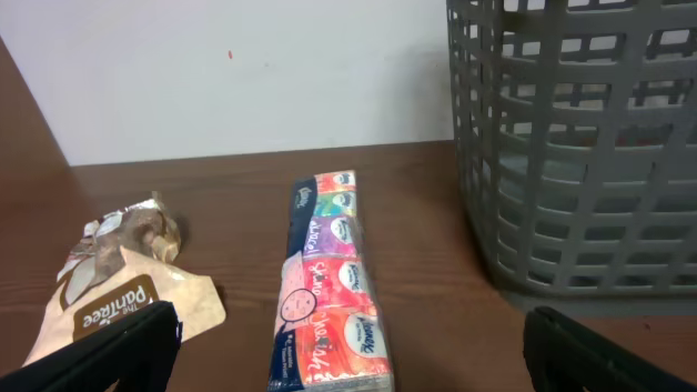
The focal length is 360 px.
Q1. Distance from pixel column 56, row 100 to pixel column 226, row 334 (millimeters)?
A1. 600 millimeters

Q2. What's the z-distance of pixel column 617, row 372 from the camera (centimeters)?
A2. 6.0 centimeters

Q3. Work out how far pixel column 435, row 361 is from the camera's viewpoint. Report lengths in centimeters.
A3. 27.3 centimeters

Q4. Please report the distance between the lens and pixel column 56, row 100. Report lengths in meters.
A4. 0.637 meters

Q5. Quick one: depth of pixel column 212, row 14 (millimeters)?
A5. 542 millimeters

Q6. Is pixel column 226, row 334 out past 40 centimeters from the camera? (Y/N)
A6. N

